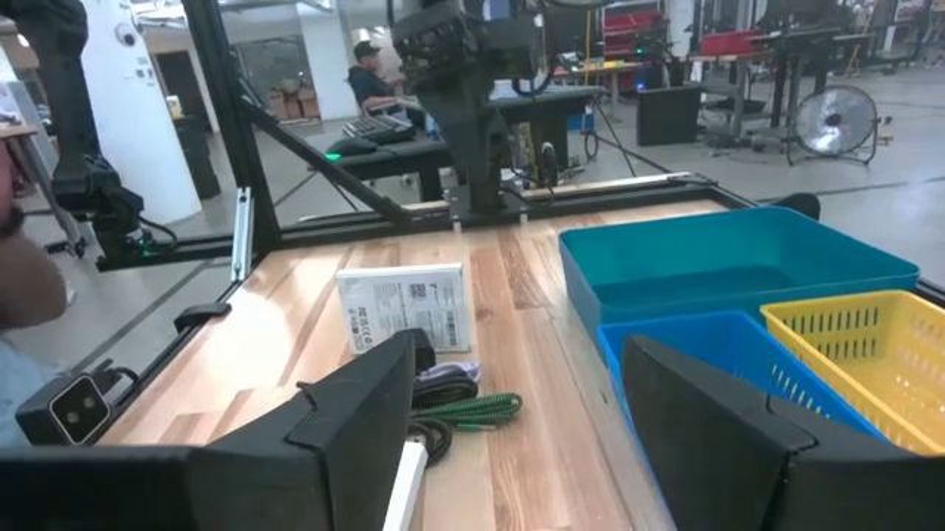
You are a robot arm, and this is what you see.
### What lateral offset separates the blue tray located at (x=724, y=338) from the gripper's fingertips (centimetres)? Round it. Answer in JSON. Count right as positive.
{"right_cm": 18}

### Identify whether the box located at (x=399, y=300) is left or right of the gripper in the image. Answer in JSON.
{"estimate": "left"}

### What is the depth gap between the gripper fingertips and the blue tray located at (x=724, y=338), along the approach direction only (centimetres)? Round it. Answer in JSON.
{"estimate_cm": 22}

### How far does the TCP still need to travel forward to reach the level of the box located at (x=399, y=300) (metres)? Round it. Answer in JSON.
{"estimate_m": 0.31}

